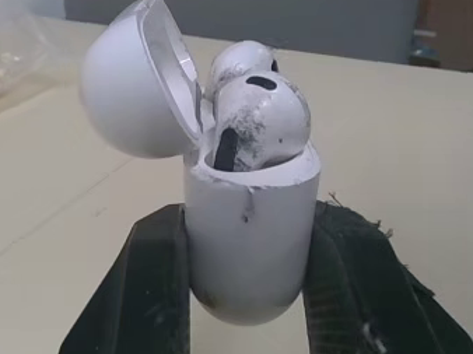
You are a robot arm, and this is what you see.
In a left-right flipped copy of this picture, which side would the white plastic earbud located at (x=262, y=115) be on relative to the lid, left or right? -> Left
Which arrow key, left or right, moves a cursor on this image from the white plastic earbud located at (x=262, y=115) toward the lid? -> Left
